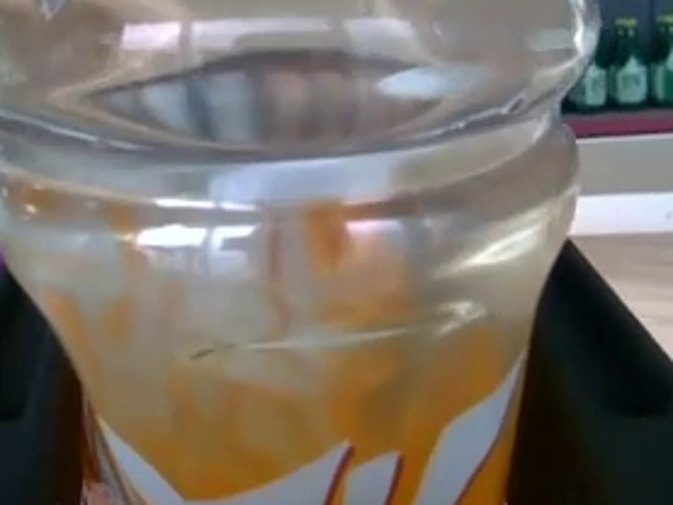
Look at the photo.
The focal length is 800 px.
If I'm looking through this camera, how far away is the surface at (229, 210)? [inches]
Depth: 2.9 in.

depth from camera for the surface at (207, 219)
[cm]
The camera is 7.4 cm from the surface at (207, 219).

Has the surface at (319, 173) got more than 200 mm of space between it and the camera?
nope

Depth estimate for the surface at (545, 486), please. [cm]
I'd say 8.9 cm.

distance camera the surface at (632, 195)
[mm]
The depth is 376 mm.

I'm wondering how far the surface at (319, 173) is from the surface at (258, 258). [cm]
My estimate is 1.0 cm.

